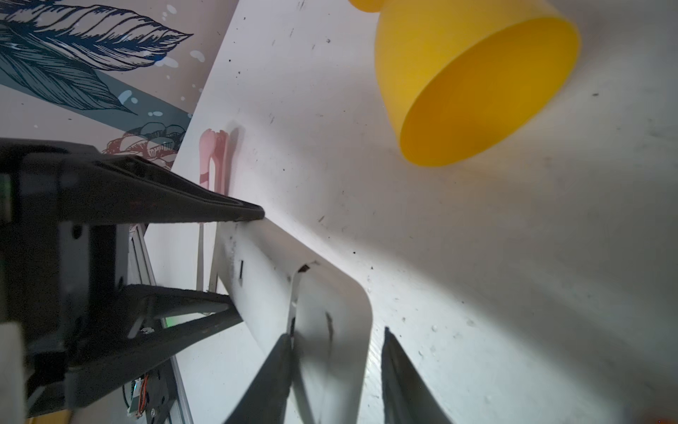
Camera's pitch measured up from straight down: 38°
